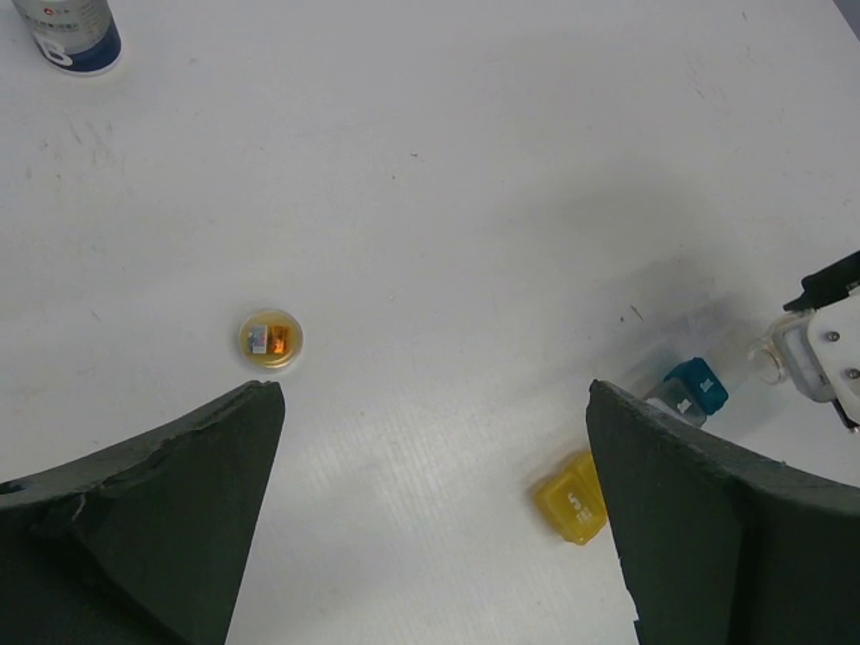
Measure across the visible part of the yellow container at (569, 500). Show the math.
Real span ≈ 4.1 cm
Edge pixels: (559, 476), (602, 527)
Span in pixels = √((602 - 559)² + (527 - 476)²) = 67 px
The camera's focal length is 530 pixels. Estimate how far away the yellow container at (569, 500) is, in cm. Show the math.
Depth = focal length · real span / span in pixels = 530 · 4.1 / 67 = 32.4 cm
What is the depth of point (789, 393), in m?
0.441
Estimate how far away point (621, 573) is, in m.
0.356
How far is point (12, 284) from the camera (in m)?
0.309
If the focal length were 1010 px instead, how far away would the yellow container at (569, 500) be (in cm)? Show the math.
Depth = focal length · real span / span in pixels = 1010 · 4.1 / 67 = 61.8 cm
